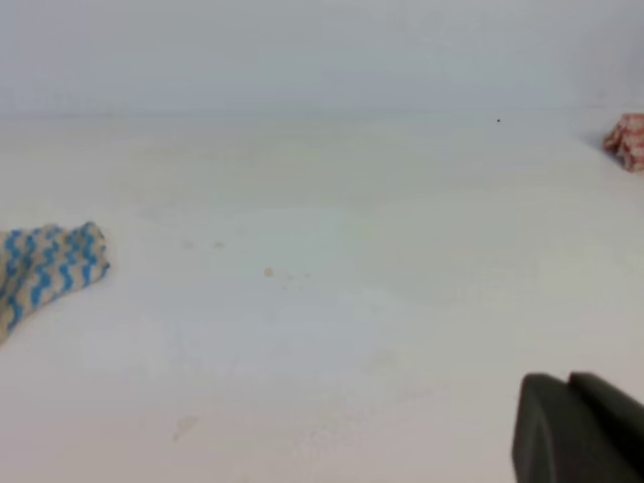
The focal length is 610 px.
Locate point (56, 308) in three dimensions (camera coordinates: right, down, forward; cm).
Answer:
(-14.7, 2.8, 35.8)

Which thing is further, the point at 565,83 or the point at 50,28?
the point at 565,83

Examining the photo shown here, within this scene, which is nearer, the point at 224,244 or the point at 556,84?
the point at 224,244

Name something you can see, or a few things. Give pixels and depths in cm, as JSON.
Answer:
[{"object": "red-and-white cloth", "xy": [630, 141], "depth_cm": 54.5}]

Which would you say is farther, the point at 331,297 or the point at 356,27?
the point at 356,27

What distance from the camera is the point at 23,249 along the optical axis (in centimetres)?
39.0

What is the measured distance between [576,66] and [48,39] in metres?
0.484

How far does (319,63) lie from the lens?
0.562 metres

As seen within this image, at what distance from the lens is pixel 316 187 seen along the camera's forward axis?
0.483m

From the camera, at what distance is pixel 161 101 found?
56.5 centimetres

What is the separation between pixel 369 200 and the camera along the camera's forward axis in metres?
0.471

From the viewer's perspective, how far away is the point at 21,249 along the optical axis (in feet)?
1.279

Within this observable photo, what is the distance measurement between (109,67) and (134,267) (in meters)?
0.236

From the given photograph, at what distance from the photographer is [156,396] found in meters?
0.313

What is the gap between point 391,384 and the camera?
0.328 m

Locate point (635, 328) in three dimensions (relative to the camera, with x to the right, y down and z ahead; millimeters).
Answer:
(197, 42, 375)

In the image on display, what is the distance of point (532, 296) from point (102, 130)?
38.3 centimetres

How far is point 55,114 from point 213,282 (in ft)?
0.930
